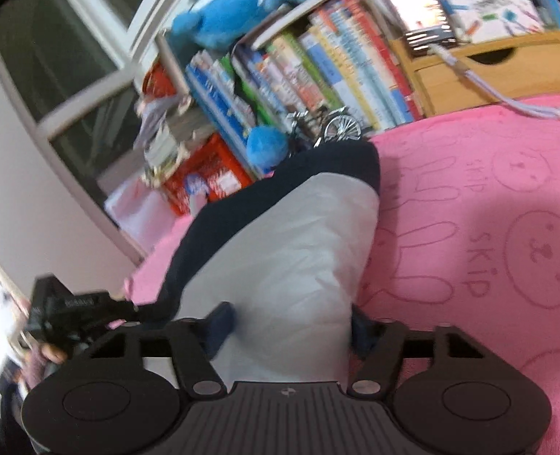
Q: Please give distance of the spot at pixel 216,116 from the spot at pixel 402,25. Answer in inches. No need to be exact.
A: 14 inches
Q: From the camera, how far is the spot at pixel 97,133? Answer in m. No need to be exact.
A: 0.67 meters
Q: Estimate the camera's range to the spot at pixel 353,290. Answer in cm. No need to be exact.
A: 13 centimeters
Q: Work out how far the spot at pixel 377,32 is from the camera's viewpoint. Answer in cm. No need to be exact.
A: 27 centimeters
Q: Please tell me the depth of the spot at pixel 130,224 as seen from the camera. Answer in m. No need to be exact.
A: 0.69 meters
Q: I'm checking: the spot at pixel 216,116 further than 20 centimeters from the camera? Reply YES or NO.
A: YES
